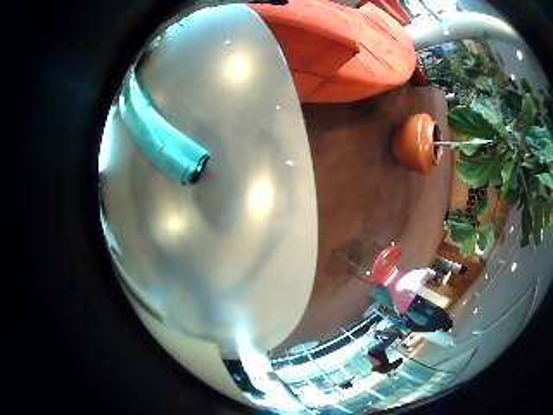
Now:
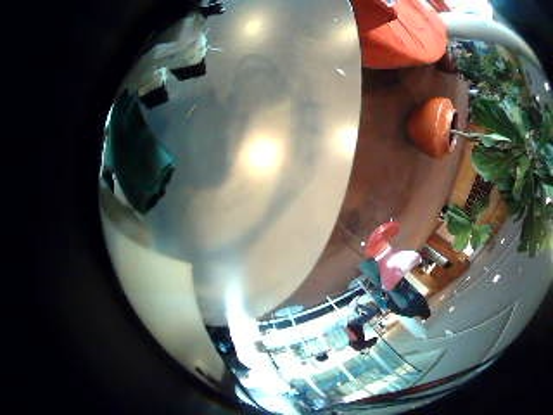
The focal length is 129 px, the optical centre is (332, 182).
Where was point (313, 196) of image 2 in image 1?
[290, 258]
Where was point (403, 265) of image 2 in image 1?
[414, 285]
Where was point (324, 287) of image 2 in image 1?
[337, 320]
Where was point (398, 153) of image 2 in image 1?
[387, 175]
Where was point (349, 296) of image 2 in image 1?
[366, 324]
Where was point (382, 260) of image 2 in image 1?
[391, 284]
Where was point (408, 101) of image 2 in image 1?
[388, 124]
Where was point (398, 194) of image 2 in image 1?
[396, 215]
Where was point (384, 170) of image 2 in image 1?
[377, 195]
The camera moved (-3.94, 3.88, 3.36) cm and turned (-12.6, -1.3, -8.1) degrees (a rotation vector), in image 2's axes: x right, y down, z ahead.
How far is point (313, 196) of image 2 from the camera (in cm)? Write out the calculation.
Match in image 1: (290, 258)
Lens distortion: too large to triangulate
Depth ≈ 12.3 cm
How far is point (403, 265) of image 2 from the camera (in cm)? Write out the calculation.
Match in image 1: (414, 285)
Lens distortion: too large to triangulate
Depth ≈ 95.3 cm
